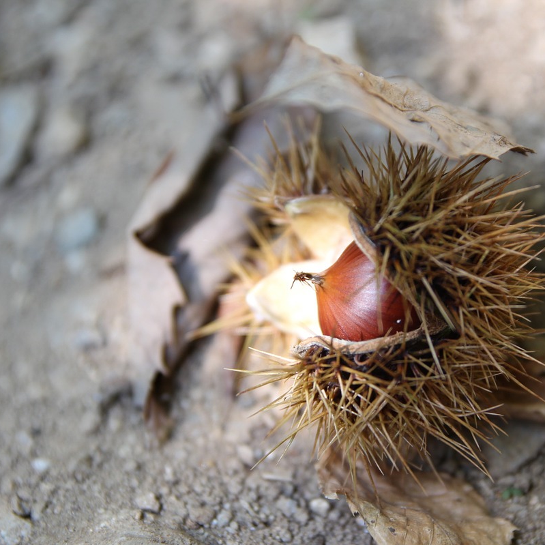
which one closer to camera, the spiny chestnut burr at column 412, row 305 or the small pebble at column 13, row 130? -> spiny chestnut burr
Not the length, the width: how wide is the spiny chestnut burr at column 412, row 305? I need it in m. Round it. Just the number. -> 0.06
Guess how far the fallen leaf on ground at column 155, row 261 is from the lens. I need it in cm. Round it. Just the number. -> 20
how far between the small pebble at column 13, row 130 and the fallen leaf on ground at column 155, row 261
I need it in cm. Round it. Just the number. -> 7
